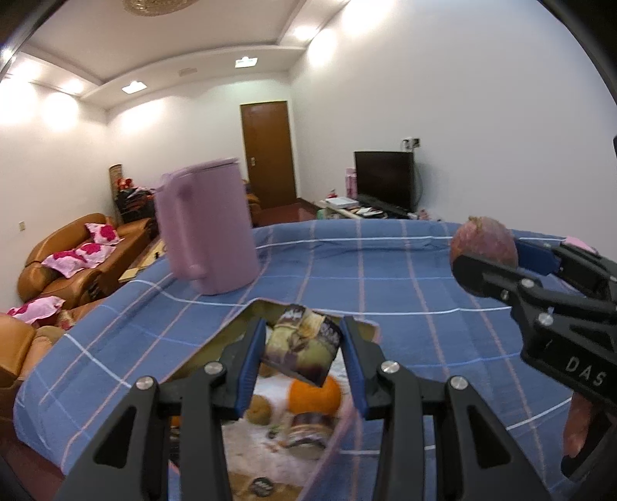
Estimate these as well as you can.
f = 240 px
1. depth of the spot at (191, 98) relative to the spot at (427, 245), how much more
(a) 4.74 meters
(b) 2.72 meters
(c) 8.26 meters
(b) 2.72 meters
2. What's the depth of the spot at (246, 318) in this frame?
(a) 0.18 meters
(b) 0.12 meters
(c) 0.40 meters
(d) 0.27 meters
(d) 0.27 meters
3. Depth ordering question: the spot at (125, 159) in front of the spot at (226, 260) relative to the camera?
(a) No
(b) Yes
(a) No
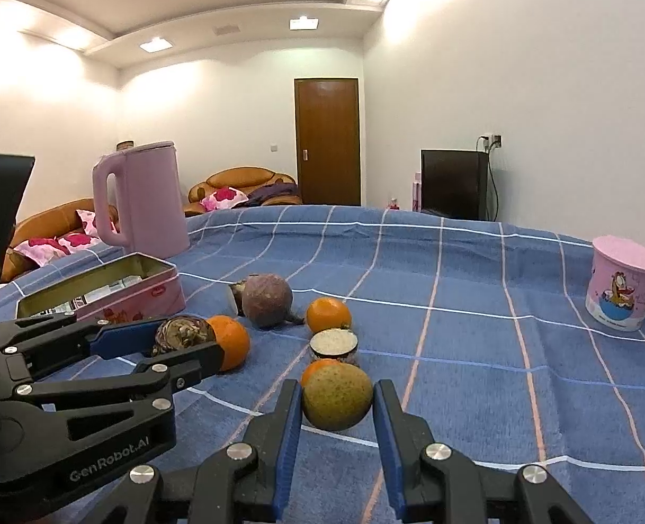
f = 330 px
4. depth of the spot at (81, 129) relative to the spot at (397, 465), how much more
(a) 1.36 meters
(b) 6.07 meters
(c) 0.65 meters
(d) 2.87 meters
(d) 2.87 meters
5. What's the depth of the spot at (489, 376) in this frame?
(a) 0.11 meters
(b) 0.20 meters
(b) 0.20 meters
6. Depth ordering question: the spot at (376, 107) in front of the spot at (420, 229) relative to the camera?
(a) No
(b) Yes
(a) No
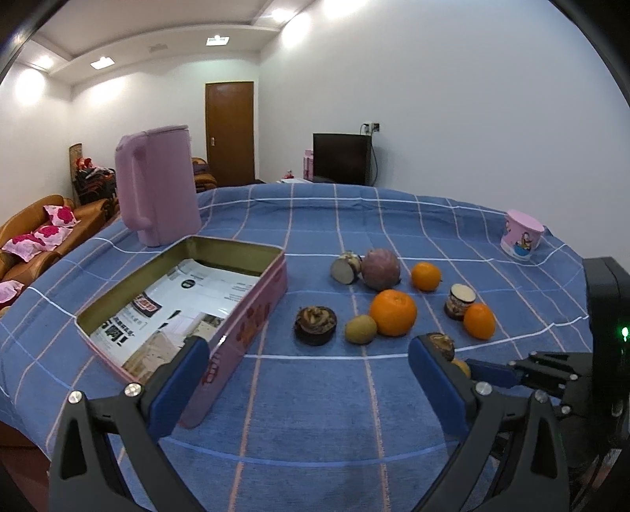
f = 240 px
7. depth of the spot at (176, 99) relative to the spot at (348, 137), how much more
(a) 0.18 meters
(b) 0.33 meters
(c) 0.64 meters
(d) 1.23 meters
(d) 1.23 meters
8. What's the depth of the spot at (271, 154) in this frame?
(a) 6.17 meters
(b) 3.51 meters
(b) 3.51 meters
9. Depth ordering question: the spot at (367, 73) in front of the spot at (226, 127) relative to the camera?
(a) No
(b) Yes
(b) Yes
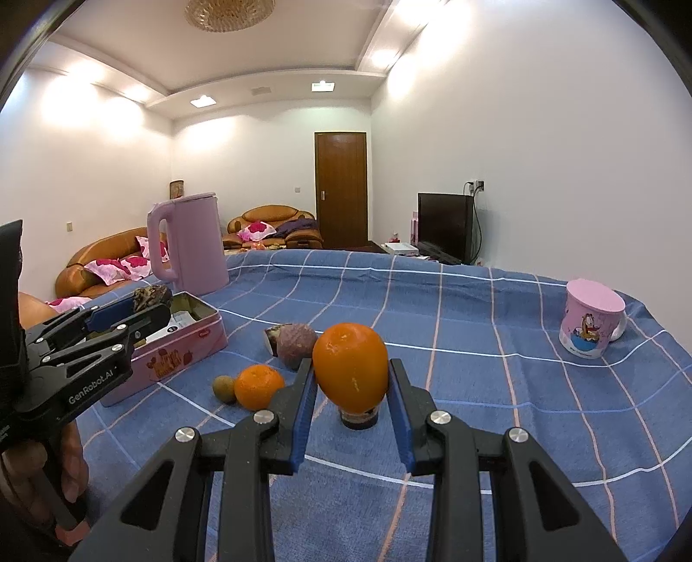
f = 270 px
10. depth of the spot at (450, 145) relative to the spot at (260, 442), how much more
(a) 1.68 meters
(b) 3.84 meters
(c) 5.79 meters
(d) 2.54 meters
(a) 1.68 meters
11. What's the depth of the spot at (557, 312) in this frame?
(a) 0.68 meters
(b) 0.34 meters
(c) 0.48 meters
(b) 0.34 meters
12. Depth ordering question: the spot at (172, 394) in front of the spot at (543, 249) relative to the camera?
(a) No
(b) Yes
(b) Yes
